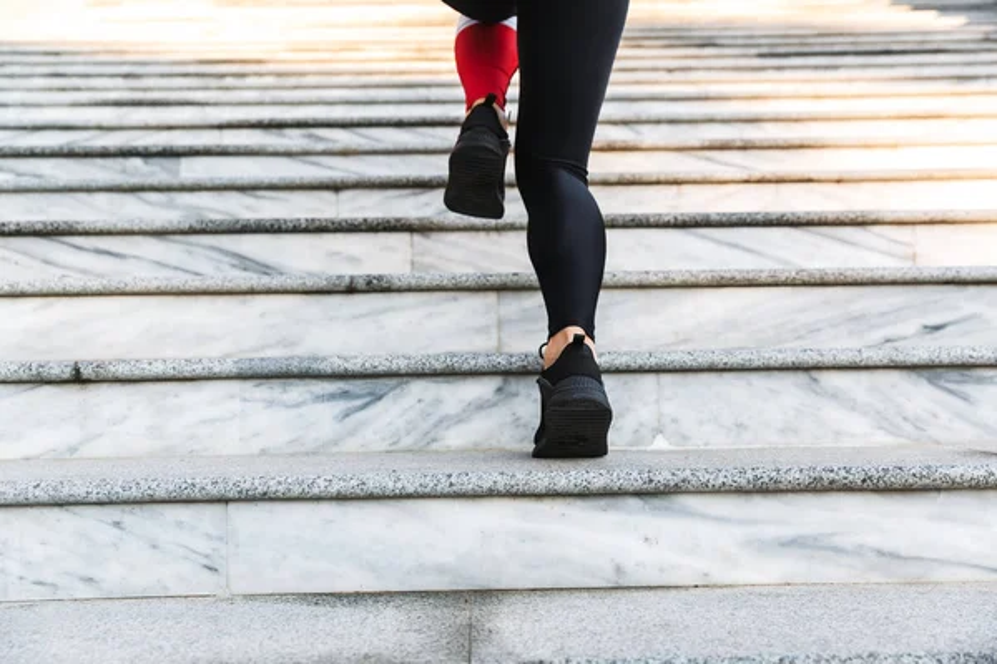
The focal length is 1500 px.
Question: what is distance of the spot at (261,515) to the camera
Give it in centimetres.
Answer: 212 centimetres

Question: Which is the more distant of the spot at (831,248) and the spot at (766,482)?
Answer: the spot at (831,248)

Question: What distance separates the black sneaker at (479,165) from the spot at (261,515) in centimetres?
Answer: 69 centimetres

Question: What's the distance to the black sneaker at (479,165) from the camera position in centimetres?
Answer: 244 centimetres

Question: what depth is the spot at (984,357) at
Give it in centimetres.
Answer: 242 centimetres

